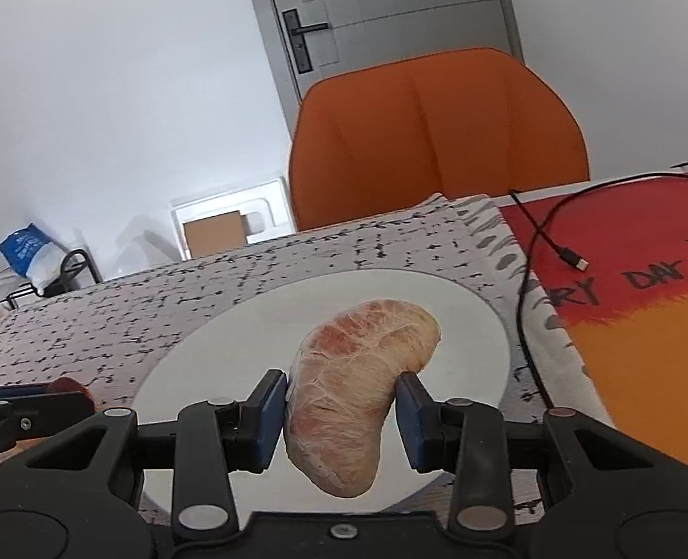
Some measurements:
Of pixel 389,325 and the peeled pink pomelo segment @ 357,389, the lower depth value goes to the peeled pink pomelo segment @ 357,389.
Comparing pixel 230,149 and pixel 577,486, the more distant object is pixel 230,149.
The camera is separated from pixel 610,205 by 16.5 inches.
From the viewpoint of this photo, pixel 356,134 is 28.5 inches away.
